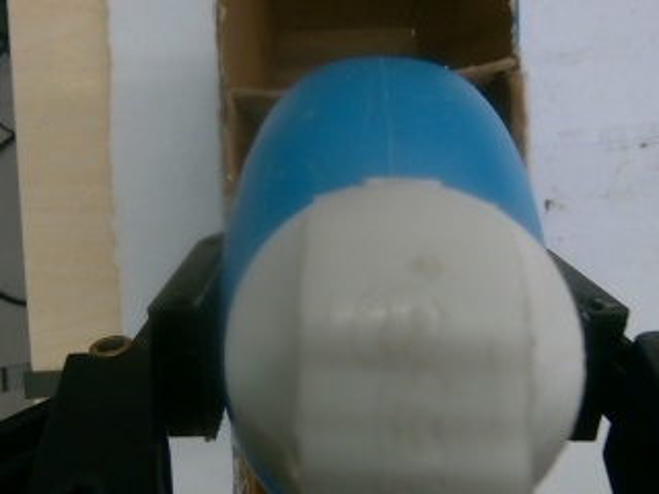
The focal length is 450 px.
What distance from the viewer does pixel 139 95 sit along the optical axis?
31.8 cm

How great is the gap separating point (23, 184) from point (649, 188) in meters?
0.450

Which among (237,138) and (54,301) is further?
(54,301)

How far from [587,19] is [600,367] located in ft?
1.045

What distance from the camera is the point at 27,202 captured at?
13.07 inches

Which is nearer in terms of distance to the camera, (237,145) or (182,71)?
(237,145)

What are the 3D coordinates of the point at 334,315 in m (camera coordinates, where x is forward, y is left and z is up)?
(0.053, -0.001, -0.008)

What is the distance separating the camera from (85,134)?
32.8cm

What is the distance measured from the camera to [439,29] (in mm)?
246

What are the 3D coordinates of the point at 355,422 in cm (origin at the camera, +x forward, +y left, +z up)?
(5.2, -0.3, -2.1)

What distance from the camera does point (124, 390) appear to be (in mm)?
61

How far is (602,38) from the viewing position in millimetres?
306

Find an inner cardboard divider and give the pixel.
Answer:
(487,68)

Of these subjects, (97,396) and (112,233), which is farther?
(112,233)

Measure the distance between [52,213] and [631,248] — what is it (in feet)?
1.359

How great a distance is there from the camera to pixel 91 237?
32.8 cm

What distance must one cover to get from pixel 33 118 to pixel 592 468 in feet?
1.556

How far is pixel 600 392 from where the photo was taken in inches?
2.98
